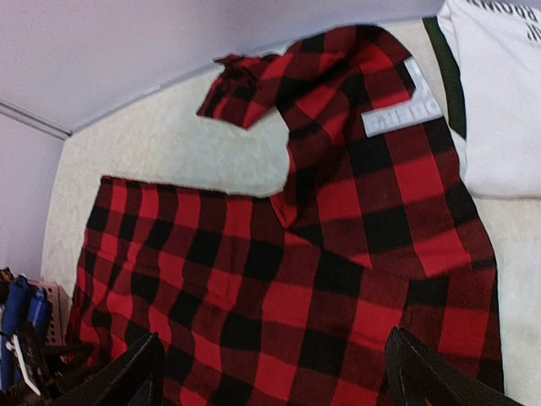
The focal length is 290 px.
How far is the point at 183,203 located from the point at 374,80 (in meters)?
0.258

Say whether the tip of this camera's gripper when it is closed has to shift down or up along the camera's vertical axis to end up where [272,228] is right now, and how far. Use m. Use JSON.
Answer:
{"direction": "up", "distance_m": 0.027}

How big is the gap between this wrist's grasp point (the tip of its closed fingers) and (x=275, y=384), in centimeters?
18.3

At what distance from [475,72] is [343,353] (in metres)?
0.260

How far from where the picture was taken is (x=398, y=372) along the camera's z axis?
81mm

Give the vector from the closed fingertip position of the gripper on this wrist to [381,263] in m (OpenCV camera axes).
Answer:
(0.088, -0.003, 0.125)

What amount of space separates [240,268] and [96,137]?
0.460 meters

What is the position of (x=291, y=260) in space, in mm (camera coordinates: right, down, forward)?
(18, 52, 258)

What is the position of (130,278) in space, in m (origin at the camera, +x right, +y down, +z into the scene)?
(-0.182, 0.099, 0.334)

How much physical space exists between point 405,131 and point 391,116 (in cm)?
2.2

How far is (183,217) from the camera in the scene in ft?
1.100

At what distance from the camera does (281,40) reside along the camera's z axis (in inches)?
13.64

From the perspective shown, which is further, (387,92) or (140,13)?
(140,13)

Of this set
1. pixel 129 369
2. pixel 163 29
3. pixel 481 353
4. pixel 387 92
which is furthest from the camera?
pixel 163 29

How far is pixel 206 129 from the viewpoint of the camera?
360 millimetres

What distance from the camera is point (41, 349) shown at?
27.3cm

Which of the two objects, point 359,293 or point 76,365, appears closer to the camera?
point 359,293

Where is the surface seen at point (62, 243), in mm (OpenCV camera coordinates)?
(-446, 87, 500)

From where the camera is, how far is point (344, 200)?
0.820 ft

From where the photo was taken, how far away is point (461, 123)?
20.4 centimetres

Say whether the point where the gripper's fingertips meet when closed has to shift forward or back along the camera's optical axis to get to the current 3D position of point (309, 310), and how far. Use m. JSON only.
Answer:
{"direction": "forward", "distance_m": 0.144}

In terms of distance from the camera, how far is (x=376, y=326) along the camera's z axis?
0.680ft

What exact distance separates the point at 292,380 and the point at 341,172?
0.196 meters

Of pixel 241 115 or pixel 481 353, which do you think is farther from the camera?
pixel 241 115

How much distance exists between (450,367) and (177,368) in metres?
0.311

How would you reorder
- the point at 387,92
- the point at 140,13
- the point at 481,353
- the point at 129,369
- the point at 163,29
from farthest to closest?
the point at 163,29 → the point at 140,13 → the point at 387,92 → the point at 481,353 → the point at 129,369

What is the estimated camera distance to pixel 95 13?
0.286 meters
